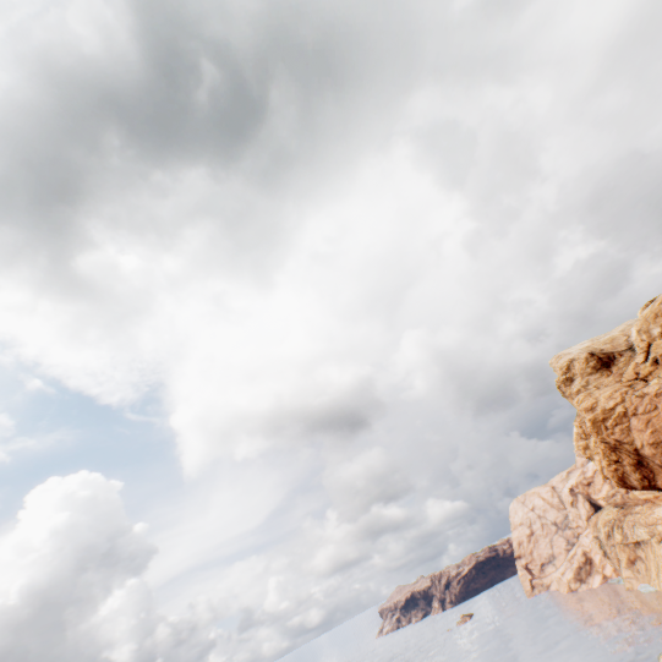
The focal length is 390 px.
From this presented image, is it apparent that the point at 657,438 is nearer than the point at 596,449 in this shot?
Yes

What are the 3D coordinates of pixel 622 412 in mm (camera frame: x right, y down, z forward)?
(36820, 10788, 49713)

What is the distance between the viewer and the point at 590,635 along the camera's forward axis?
7690 centimetres

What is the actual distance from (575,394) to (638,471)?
15576mm

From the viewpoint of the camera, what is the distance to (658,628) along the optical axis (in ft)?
217

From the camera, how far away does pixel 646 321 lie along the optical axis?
5463cm

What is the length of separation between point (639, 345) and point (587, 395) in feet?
31.4

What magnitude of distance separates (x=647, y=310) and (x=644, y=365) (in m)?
8.21

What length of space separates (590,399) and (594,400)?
27.4 inches

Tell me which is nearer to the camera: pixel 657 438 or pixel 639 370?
pixel 657 438

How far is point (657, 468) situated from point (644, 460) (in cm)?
143

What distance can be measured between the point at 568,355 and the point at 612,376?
928cm

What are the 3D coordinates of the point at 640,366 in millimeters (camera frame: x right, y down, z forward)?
(41706, 5254, 53412)

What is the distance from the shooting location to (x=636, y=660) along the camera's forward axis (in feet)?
197

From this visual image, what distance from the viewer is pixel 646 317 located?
54817mm

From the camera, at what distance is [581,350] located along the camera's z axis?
67.1m

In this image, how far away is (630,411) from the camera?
4883 cm

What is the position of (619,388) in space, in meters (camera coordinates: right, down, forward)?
(38.68, 8.16, 52.86)

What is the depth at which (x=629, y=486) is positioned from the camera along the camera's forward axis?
167ft

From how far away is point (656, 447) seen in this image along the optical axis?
149 ft
